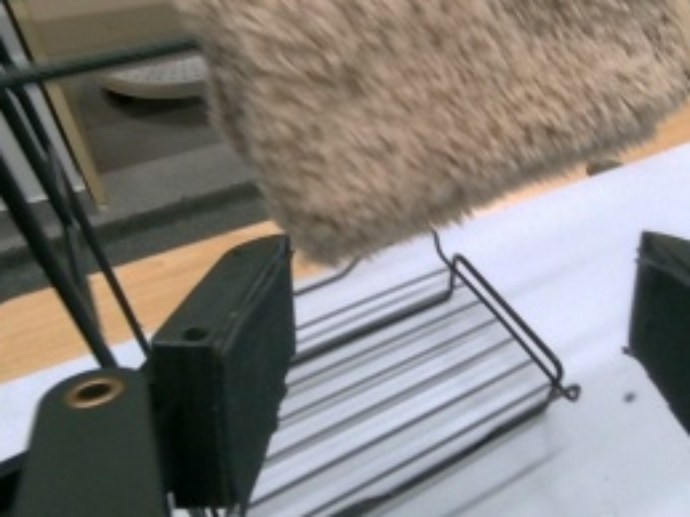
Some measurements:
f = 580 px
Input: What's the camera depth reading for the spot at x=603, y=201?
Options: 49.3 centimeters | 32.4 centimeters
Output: 49.3 centimeters
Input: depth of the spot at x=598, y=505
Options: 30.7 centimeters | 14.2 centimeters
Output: 30.7 centimeters
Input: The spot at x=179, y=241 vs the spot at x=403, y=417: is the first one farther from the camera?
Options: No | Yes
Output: Yes
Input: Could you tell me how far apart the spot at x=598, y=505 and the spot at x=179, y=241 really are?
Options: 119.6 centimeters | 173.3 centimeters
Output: 119.6 centimeters
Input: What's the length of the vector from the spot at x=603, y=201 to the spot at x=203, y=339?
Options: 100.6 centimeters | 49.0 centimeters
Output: 49.0 centimeters
